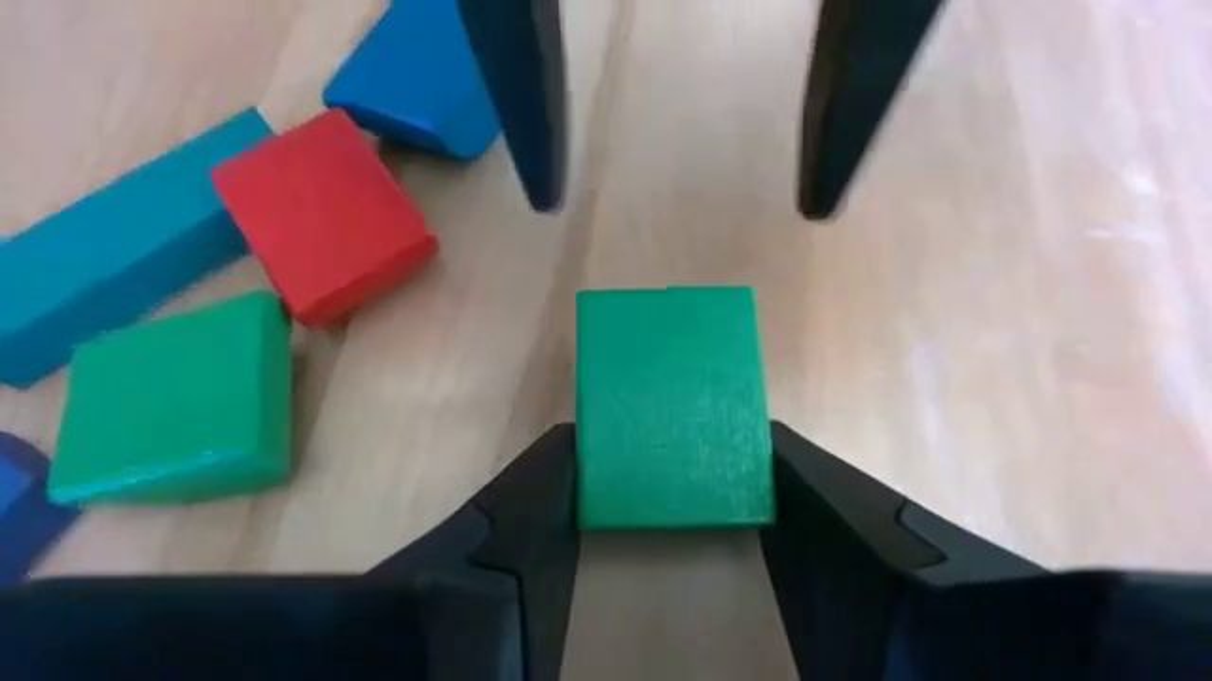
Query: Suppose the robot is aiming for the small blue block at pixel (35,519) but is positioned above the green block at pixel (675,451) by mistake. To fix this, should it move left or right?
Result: left
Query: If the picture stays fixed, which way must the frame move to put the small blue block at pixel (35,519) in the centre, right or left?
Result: left
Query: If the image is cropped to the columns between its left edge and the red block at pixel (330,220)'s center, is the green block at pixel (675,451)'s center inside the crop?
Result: no
